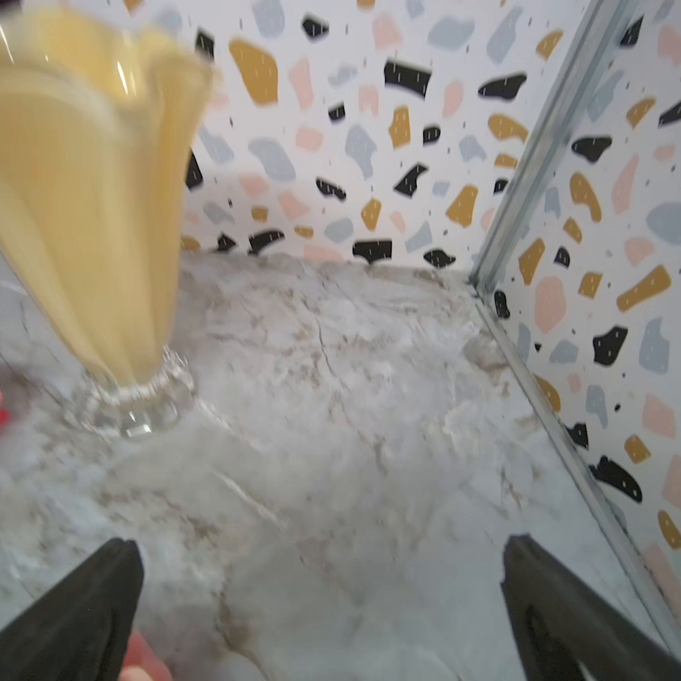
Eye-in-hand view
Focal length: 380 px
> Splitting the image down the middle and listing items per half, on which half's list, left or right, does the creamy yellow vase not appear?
right
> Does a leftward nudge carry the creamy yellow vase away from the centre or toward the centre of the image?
away from the centre
